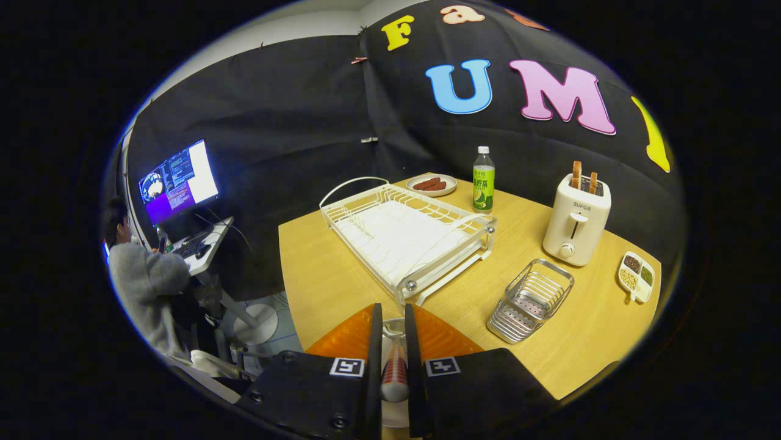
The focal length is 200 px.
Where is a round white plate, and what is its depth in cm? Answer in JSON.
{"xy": [424, 178], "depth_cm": 82.6}
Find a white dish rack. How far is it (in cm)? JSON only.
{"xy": [413, 237], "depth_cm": 47.3}
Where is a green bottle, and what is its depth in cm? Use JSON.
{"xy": [484, 168], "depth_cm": 46.9}
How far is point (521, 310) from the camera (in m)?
0.180
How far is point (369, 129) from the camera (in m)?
1.075
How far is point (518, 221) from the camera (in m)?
0.484
